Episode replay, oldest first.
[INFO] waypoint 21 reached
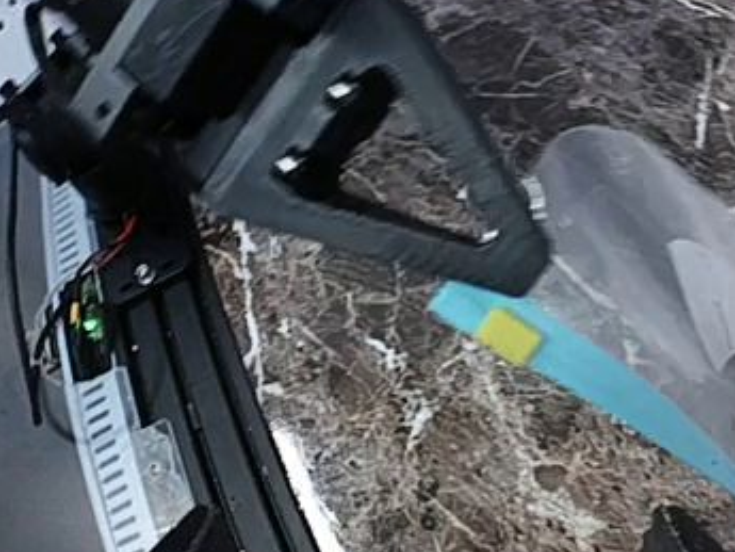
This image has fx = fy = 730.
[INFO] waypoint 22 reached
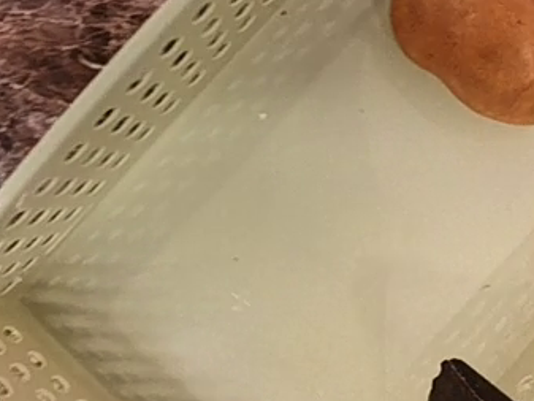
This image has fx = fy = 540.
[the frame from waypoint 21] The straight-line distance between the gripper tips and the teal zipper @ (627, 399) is 10.0 cm.
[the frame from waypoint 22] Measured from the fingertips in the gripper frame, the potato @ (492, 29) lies 10.0 cm right, 4.2 cm up and 11.0 cm forward.
